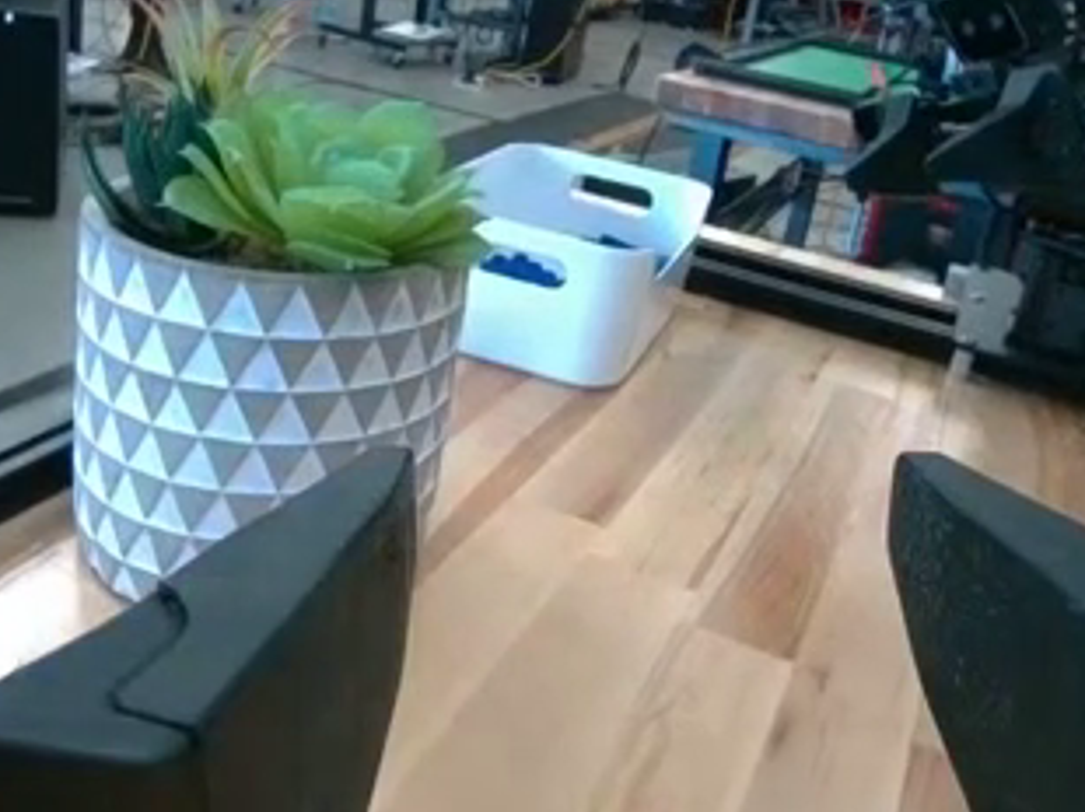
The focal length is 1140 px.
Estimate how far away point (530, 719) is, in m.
0.356
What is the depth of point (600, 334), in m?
0.595
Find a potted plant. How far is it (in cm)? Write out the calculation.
Location: (278, 243)
Edge pixels: (77, 296), (459, 306)
Size in the image = sqrt((459 - 77)**2 + (306 - 296)**2) = 382 px
Real size ~ 11.9 cm
Depth = focal length * real size / size in the image = 1140 * 11.9 / 382 = 35.5 cm
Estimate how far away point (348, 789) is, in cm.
8.5
